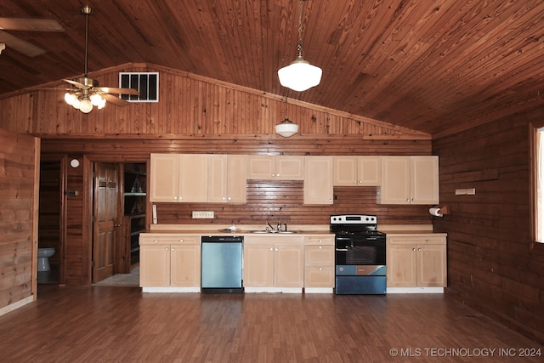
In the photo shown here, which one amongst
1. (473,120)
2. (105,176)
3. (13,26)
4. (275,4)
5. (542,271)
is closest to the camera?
(13,26)

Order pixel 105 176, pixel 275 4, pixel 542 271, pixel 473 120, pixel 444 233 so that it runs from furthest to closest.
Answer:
pixel 105 176 > pixel 444 233 > pixel 473 120 > pixel 542 271 > pixel 275 4

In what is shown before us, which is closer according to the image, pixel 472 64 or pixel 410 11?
pixel 410 11

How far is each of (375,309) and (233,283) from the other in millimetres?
1968

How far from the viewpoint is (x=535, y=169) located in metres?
3.84

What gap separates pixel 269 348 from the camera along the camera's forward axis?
3.56 m

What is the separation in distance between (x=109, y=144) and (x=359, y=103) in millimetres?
3928

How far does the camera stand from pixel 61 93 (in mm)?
5965

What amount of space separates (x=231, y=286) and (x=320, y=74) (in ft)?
12.4

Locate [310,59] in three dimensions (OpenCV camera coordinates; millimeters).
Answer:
(390, -1234, 3941)

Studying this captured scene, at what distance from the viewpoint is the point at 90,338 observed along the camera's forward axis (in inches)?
150

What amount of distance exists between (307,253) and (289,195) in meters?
1.03

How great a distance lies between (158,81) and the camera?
6020 mm

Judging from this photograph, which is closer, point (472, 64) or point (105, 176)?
point (472, 64)

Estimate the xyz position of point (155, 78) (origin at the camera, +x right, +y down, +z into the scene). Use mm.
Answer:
(-1789, -1586, 6027)

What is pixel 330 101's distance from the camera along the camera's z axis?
553 centimetres

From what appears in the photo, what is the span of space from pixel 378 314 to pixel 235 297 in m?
1.92

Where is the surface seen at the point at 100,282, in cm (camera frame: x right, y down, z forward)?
(-278, 164, 635)

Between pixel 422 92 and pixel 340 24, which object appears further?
pixel 422 92

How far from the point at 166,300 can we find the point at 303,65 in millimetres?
3886

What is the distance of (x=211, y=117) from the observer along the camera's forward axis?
5988 millimetres

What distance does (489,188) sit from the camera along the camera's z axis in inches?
181

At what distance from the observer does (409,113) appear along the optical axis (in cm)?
514
